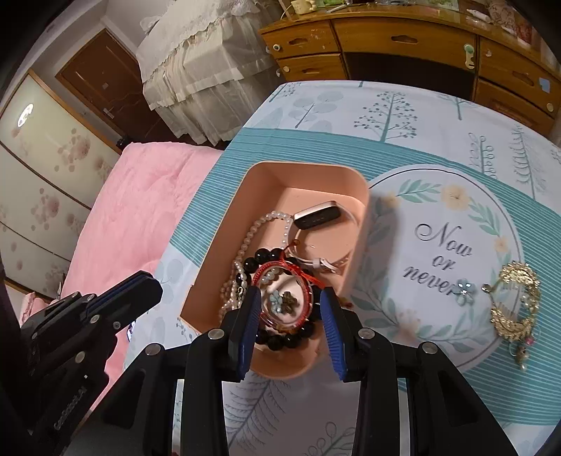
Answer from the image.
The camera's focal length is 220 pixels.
**Question:** How far does the camera sit from point (323,142)? Round it.
**Answer:** 25 centimetres

**Question:** How far does the camera sit from point (307,376)? Round it.
**Answer:** 16 centimetres

**Question:** How far does the camera sit from point (306,418)? Round it.
**Answer:** 14 centimetres

**Question:** How far does the camera sit from point (294,322)? Round it.
**Answer:** 16 centimetres

**Question:** How far does the camera sit from point (198,161)? Round it.
**Answer:** 60 centimetres

